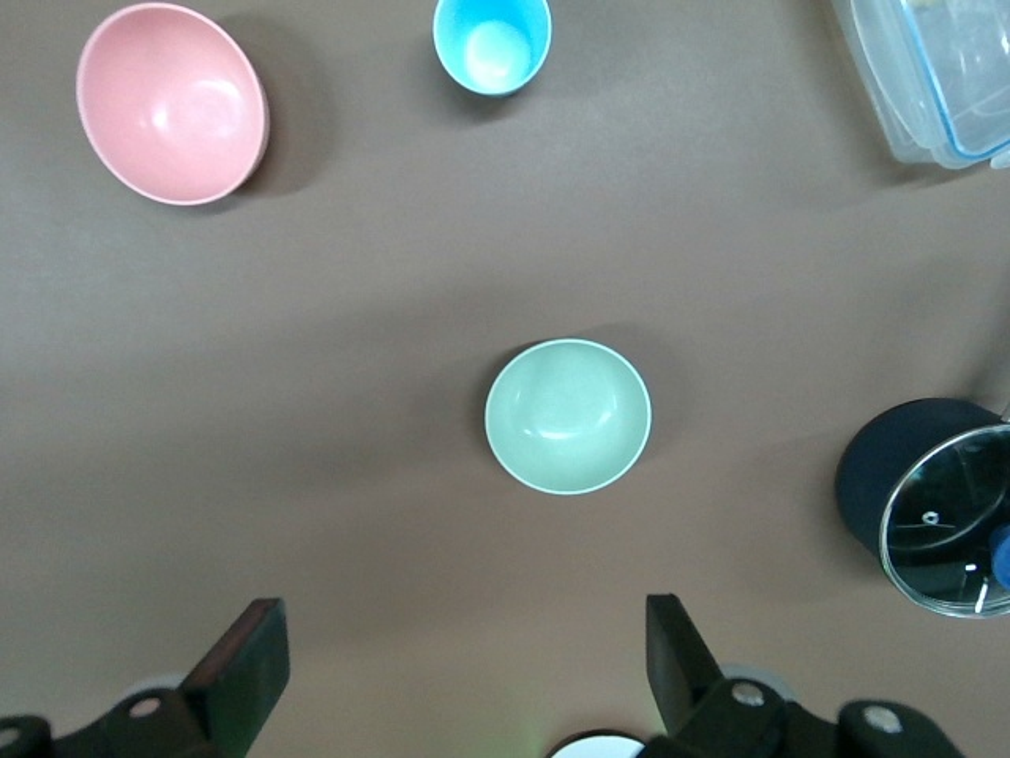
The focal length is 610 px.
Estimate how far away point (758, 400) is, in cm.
54.1
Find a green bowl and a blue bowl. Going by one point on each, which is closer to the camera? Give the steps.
Green bowl: pixel (570, 411), depth ≈ 54.6 cm
Blue bowl: pixel (493, 43), depth ≈ 46.1 cm
Compare the depths: 46.1 < 54.6
Closer: blue bowl
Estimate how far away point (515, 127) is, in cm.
48.3
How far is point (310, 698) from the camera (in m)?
0.644
